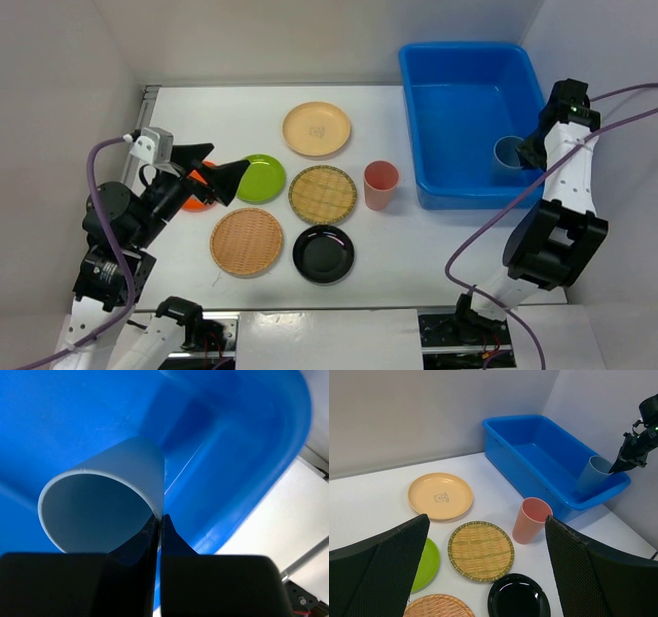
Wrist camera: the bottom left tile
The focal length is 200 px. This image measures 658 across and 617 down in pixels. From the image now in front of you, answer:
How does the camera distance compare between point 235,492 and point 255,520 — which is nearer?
point 235,492

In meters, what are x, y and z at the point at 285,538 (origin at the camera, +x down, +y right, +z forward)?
(0.078, 0.195, 0.334)

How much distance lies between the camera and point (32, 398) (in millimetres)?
282

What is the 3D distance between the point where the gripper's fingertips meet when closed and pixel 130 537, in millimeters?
52

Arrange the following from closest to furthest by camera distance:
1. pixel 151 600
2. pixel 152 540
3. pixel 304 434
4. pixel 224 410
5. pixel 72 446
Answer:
pixel 151 600, pixel 152 540, pixel 304 434, pixel 224 410, pixel 72 446

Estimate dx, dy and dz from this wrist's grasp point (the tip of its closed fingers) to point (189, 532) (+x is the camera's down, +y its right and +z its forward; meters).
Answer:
(0.020, 0.026, 0.047)

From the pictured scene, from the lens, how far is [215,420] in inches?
10.65

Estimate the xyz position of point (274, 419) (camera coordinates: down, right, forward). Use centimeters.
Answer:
(-5.3, 7.6, 14.5)

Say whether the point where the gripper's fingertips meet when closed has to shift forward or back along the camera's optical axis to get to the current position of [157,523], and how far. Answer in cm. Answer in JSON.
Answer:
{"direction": "back", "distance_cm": 2.4}

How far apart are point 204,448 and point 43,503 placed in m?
0.21

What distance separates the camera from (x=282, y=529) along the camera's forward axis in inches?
12.95

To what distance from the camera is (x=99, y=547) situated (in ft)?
0.56

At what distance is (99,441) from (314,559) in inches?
15.62

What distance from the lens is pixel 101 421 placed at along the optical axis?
0.28 m

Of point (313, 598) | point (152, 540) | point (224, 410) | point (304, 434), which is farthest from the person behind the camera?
point (313, 598)

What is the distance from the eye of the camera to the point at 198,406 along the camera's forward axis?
26.6 centimetres

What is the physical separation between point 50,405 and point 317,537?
0.46 m

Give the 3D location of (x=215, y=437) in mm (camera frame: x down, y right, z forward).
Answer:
(-75, 63, 275)

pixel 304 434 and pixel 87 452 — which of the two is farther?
pixel 87 452

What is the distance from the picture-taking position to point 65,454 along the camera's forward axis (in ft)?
1.02

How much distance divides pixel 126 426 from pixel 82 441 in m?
0.07

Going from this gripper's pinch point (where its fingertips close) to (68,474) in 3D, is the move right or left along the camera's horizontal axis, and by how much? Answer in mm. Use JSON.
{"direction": "left", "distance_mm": 55}

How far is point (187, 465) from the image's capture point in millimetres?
298

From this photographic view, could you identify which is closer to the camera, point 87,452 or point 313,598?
point 87,452

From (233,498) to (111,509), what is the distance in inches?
4.57

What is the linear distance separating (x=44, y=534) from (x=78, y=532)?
0.21 m

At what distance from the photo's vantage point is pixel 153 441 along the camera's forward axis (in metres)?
0.29
